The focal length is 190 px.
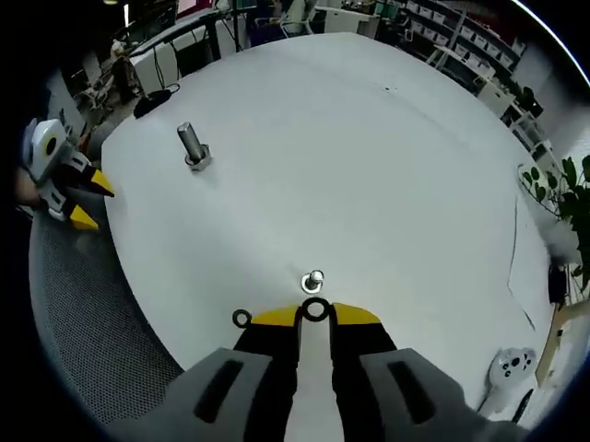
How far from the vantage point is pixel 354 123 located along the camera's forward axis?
10.85 inches

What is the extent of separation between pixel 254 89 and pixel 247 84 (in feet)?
0.126

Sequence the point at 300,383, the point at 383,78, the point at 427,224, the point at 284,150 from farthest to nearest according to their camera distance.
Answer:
the point at 383,78, the point at 284,150, the point at 427,224, the point at 300,383

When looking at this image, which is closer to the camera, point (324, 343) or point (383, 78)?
point (324, 343)

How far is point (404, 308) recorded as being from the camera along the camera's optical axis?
6.70 inches

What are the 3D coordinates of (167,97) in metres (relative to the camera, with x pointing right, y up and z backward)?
(-0.341, 0.304, -0.314)

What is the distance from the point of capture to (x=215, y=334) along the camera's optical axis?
15.2 cm

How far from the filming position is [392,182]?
0.762ft

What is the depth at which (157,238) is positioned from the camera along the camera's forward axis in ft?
0.615

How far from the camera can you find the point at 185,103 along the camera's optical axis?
0.993 ft

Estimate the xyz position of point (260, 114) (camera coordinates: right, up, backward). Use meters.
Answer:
(-0.074, 0.172, -0.277)

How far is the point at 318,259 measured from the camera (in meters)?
0.189

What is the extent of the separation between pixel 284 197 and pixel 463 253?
0.246 meters

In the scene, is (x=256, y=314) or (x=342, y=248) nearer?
(x=256, y=314)

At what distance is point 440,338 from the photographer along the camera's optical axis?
6.06 inches

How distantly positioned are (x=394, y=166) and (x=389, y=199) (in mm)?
58

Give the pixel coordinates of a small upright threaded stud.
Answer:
(314, 280)

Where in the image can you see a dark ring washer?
(315, 310)

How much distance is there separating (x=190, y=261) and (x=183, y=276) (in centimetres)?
1.8
